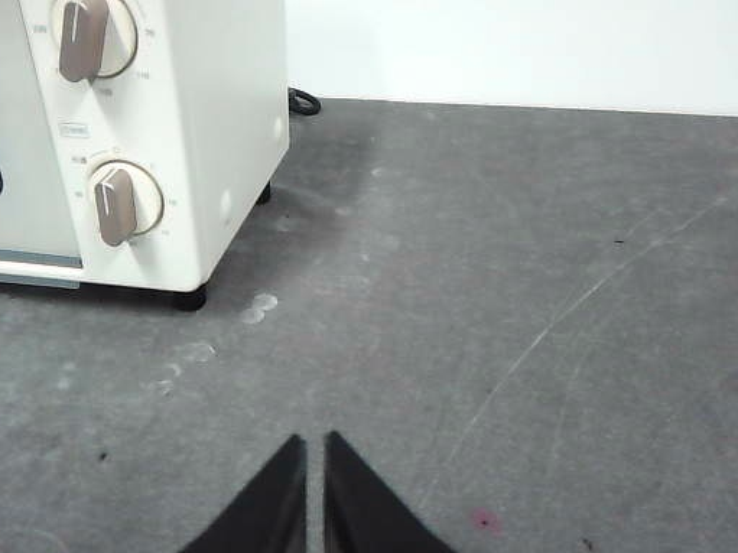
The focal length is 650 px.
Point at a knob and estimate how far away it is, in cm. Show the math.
Position in the image: (93, 23)
Edges: (55, 37), (134, 24)
Span in pixels = sqrt((134 - 55)^2 + (37 - 24)^2) = 80 px
Actual span: about 3.0 cm
Distance = focal length * actual span / span in pixels = 650 * 3.0 / 80 = 24.4 cm
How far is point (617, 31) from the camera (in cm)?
61.5
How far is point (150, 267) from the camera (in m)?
0.328
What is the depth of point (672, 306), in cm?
37.0
